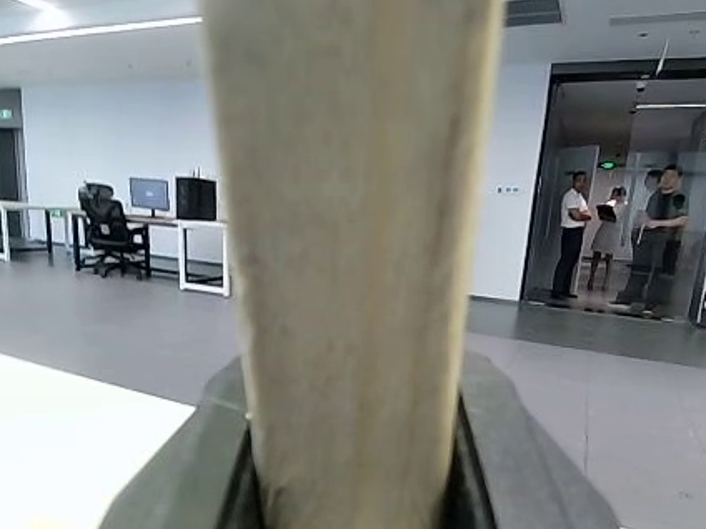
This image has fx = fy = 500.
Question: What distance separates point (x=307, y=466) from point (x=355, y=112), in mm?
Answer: 40 mm

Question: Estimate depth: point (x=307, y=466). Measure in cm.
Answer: 6 cm

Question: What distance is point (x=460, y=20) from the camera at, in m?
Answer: 0.05 m

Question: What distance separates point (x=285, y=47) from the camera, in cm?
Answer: 5 cm

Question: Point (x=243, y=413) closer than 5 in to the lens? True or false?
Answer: true

